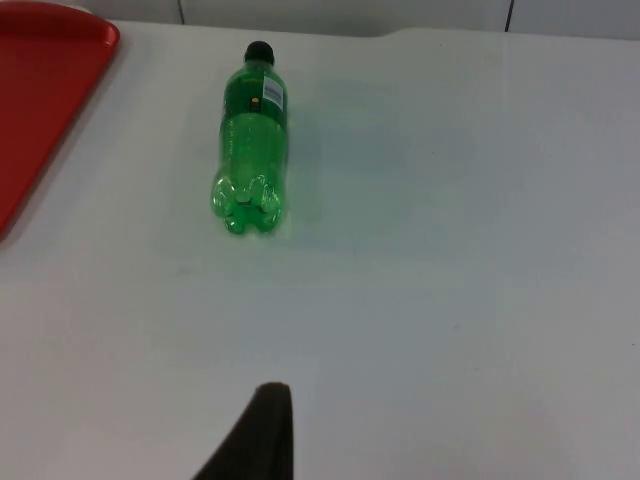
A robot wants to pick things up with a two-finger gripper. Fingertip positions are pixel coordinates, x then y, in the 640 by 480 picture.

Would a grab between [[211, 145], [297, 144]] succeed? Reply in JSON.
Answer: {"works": true}

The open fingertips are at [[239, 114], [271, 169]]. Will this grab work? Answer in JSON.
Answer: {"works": false, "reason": "too_narrow"}

